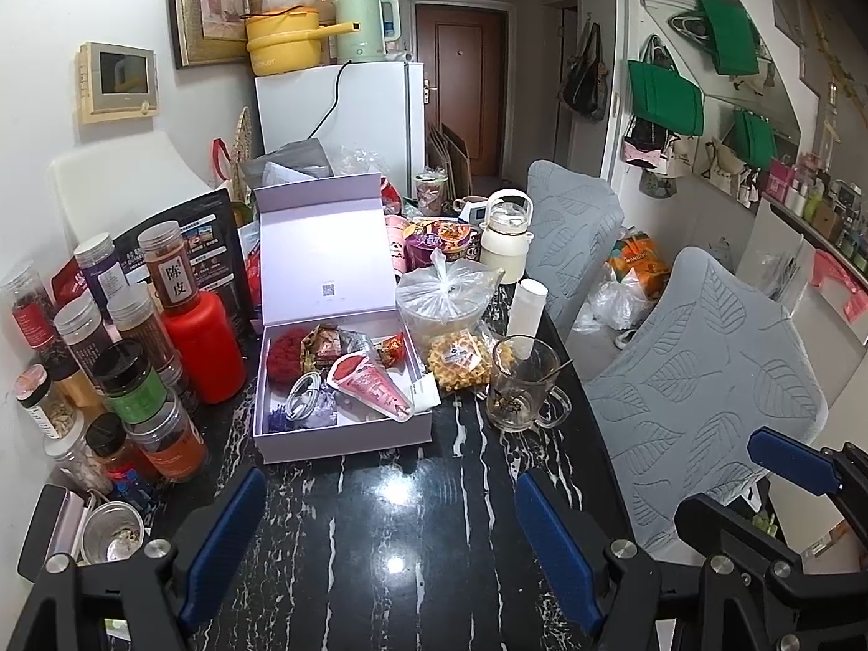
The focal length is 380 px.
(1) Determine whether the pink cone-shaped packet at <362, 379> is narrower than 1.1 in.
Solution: No
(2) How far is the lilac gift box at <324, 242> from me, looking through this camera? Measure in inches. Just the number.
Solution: 24.7
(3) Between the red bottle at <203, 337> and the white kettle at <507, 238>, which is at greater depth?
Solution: white kettle
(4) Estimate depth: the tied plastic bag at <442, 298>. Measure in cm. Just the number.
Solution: 56.1
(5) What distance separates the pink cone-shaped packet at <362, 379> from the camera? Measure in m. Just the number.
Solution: 0.505
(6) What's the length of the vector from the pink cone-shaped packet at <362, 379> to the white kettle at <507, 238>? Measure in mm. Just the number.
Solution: 414
